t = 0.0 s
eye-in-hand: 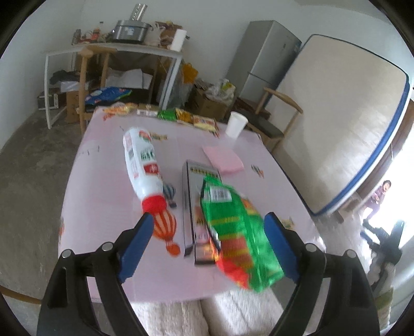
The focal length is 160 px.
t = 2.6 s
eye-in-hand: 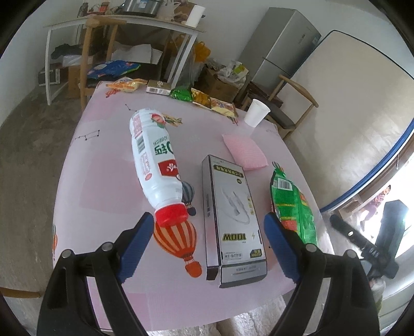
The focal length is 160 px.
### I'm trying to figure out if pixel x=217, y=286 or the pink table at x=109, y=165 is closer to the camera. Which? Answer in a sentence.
Of pixel x=217, y=286 and the pink table at x=109, y=165, the one in front from the camera's view is pixel x=217, y=286.

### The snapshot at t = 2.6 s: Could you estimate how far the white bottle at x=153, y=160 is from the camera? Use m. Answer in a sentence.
The scene depth at the white bottle at x=153, y=160 is 0.194 m.

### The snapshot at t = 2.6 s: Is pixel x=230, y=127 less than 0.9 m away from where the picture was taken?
Yes.

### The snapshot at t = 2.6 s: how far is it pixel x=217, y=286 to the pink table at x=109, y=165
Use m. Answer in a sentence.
From pixel x=217, y=286 to the pink table at x=109, y=165 it is 0.242 m.

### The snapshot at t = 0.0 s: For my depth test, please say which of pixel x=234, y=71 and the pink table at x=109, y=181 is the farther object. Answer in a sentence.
Between the pink table at x=109, y=181 and pixel x=234, y=71, the one that lies farther from the camera is pixel x=234, y=71.

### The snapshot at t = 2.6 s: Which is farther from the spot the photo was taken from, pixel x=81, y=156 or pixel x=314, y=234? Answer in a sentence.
Comparing how far pixel x=81, y=156 and pixel x=314, y=234 are from the camera, the farther is pixel x=314, y=234.

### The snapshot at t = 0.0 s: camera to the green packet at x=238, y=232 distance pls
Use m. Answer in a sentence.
The picture puts the green packet at x=238, y=232 at a depth of 0.234 m.

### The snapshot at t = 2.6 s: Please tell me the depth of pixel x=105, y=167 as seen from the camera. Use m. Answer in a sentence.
Measured from the camera, pixel x=105, y=167 is 0.216 m away.

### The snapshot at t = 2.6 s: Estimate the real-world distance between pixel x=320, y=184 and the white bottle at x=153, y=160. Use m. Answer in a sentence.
The distance from pixel x=320, y=184 to the white bottle at x=153, y=160 is 1.481 m.

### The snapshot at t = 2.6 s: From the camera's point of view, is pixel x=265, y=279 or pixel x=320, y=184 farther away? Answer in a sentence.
Checking pixel x=320, y=184 against pixel x=265, y=279, the farther from the camera turns out to be pixel x=320, y=184.

